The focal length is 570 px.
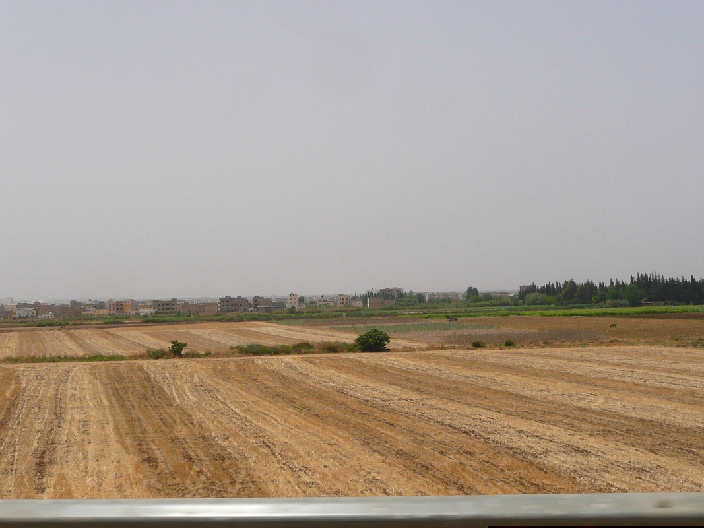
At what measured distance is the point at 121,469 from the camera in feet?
39.0

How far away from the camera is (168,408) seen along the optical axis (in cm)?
1868

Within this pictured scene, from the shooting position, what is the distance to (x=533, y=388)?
70.5ft

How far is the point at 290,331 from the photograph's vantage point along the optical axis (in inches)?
3016

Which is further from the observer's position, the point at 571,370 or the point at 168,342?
the point at 168,342

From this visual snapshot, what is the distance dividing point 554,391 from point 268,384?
1117cm

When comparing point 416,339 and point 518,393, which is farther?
point 416,339

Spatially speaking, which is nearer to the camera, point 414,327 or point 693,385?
point 693,385

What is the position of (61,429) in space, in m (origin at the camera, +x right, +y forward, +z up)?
(-8.01, 15.81, -4.58)

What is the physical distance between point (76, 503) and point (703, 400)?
20773 millimetres

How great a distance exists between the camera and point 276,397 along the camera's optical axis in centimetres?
2062

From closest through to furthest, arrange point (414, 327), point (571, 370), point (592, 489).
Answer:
point (592, 489)
point (571, 370)
point (414, 327)

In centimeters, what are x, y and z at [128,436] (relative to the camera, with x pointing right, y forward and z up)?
(-578, 1485, -447)

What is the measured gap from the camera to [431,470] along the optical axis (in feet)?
37.2

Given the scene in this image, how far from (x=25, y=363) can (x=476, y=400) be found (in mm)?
28113

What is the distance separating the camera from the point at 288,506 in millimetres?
1899

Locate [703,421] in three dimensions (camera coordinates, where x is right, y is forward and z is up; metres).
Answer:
(9.36, 15.32, -4.20)

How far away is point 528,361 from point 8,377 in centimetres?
2507

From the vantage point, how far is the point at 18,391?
22162mm

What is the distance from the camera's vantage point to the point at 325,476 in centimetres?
1110

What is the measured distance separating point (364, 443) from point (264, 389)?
9.62 metres

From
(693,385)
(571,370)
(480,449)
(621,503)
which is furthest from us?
(571,370)

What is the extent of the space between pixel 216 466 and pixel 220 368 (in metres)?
16.7
